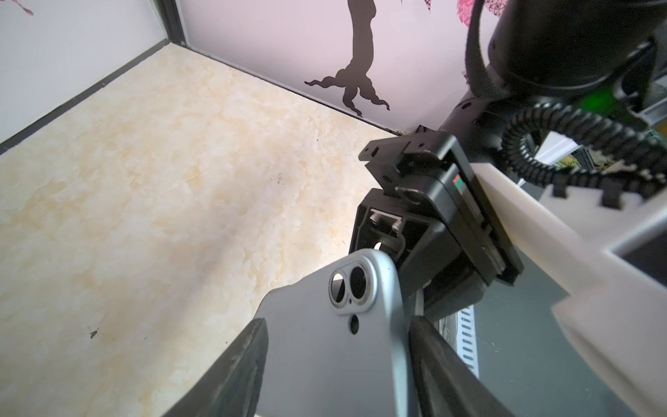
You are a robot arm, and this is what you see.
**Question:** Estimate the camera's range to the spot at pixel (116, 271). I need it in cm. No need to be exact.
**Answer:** 33 cm

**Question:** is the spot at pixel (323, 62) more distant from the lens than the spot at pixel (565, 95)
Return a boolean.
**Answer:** True

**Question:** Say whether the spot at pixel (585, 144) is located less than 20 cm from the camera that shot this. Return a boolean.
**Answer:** True

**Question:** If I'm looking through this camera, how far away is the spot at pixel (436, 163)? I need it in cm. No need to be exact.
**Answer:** 10 cm

